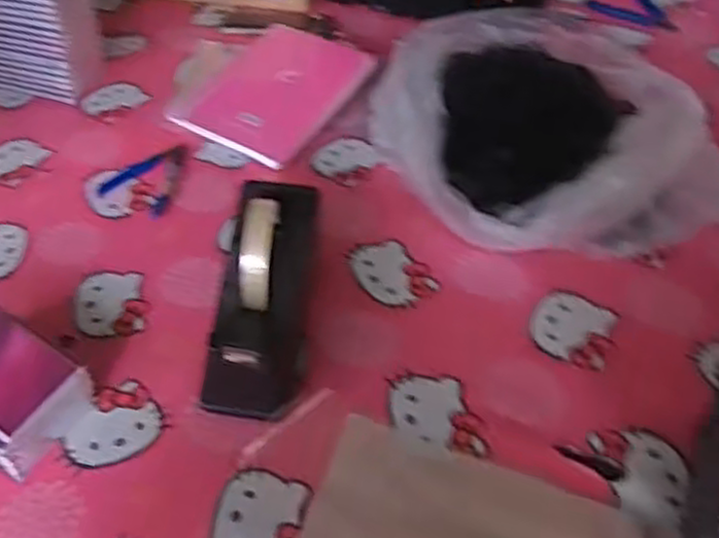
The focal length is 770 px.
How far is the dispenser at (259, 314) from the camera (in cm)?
66.8
